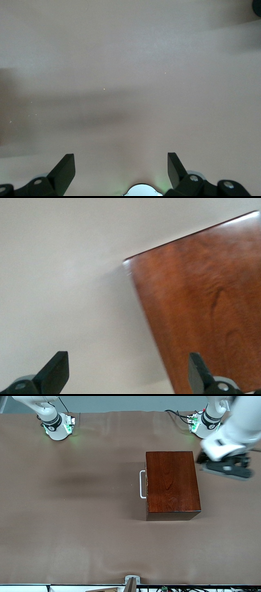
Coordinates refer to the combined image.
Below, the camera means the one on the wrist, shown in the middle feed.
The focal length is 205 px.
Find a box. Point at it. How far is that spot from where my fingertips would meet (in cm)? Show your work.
Where the fingertips would meet: at (128, 362), depth ≈ 16.4 cm
Box: at (213, 315), depth ≈ 39.6 cm
Forward = object depth - fingertip depth = 39.6 - 16.4 = 23.2 cm
Right of the fingertips ≈ 15.1 cm
Down from the fingertips ≈ -0.5 cm
Straight-line distance = √(forward² + right² + down²) = √(23.2² + 15.1² + (-0.5)²) = 27.7 cm
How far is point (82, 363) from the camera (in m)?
0.69
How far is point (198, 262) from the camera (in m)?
0.38
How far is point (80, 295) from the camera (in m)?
0.65
